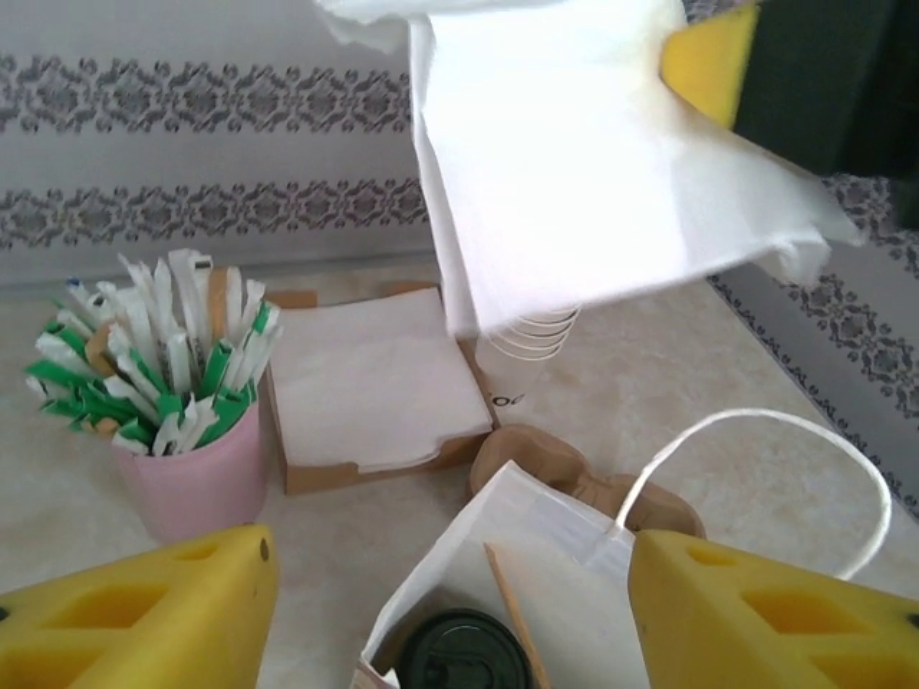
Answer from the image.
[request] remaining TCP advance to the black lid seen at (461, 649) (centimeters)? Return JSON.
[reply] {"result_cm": 16.2}
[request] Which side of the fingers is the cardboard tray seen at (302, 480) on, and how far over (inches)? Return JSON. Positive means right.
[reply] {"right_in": -5.3}
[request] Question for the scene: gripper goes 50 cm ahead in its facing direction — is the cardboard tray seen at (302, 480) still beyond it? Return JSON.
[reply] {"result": false}
